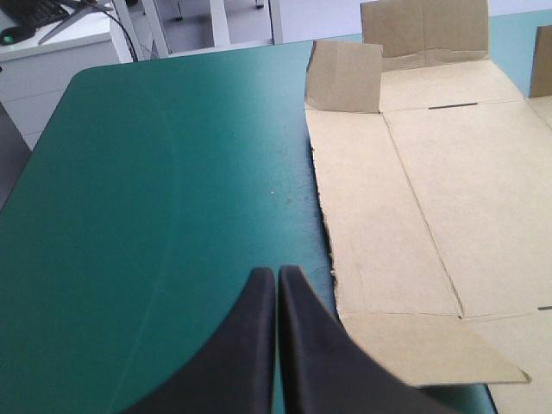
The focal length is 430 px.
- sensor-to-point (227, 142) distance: 52.8 centimetres
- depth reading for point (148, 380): 32.8 centimetres
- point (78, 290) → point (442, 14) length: 54.5 centimetres
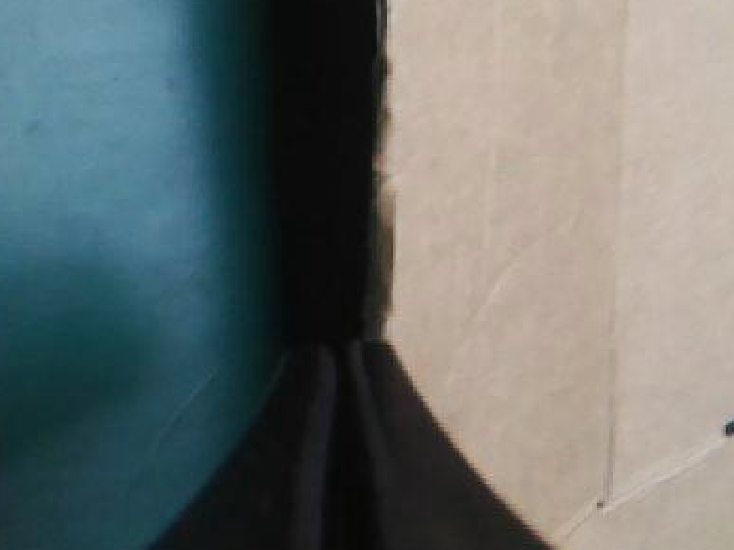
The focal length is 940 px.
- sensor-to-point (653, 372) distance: 24.2 centimetres
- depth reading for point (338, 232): 16.0 centimetres
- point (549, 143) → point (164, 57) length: 8.9 centimetres
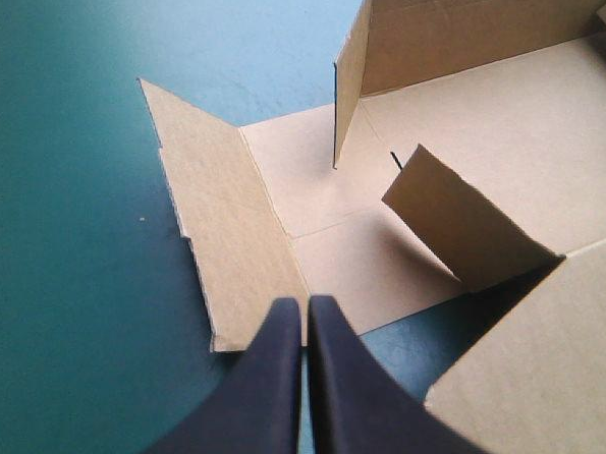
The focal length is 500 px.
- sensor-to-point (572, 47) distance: 43.9 centimetres
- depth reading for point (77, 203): 36.6 centimetres
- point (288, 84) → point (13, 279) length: 25.5 centimetres
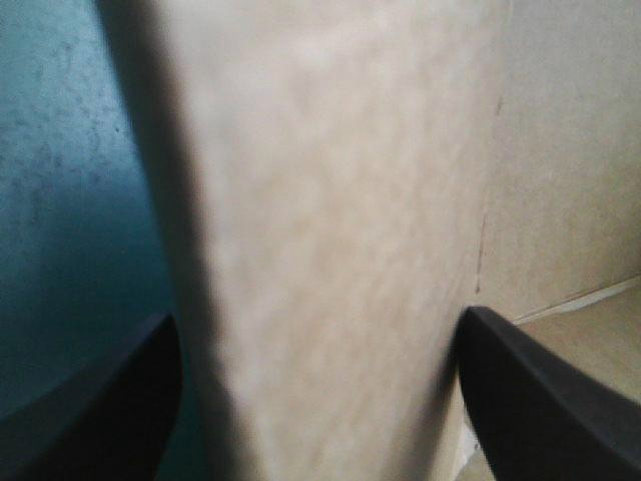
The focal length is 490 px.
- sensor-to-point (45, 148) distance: 24.4 centimetres
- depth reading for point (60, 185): 24.5 centimetres
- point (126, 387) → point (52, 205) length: 18.3 centimetres
